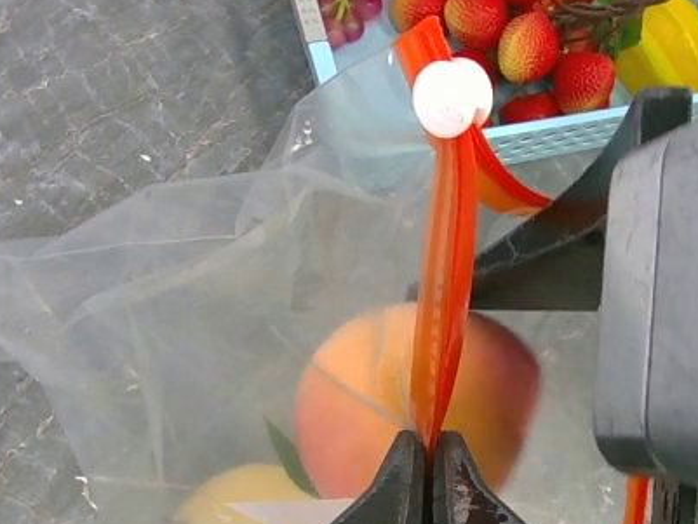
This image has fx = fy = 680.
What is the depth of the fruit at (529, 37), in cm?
37.6
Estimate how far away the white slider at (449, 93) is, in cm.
15.3
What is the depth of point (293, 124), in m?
0.411
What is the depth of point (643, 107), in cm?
12.9
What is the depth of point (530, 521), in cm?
43.1
